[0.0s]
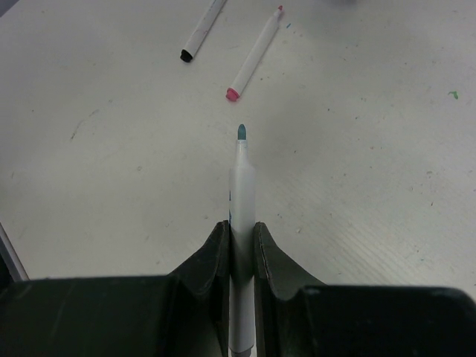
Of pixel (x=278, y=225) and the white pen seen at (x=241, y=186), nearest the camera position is the white pen seen at (x=241, y=186).
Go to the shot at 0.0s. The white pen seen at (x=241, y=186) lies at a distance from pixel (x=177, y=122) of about 7.1 inches.
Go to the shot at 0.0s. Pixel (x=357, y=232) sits 8.5 inches from the camera.
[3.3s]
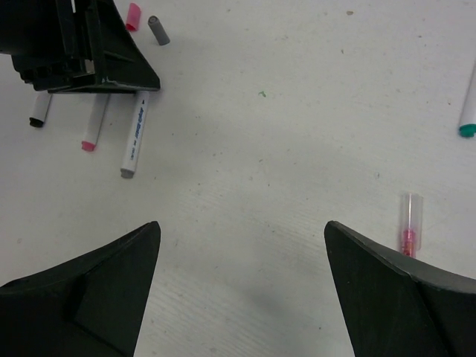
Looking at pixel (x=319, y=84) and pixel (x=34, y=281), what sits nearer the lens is pixel (x=34, y=281).
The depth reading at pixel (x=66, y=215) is 11.1 inches.
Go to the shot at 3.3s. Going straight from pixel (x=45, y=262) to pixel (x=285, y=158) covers 9.6 inches.
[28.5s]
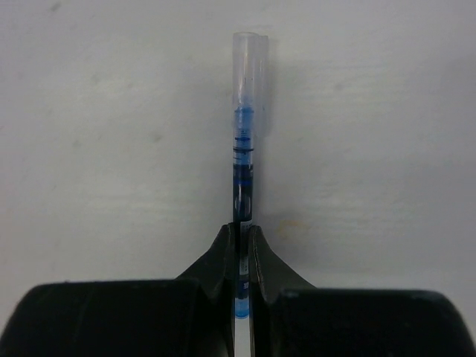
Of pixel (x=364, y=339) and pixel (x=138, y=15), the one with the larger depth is pixel (x=138, y=15).
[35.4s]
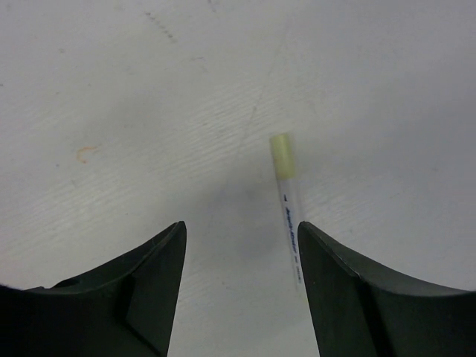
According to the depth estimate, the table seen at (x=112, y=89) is 8.1 inches from the camera.
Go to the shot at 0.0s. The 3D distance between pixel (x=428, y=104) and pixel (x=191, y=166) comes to 8.0 inches.
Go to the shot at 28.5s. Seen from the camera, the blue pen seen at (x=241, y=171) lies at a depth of 5.5 inches.
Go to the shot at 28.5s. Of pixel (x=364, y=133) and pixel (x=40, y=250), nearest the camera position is pixel (x=364, y=133).
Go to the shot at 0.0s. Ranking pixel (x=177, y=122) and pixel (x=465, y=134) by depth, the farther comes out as pixel (x=177, y=122).
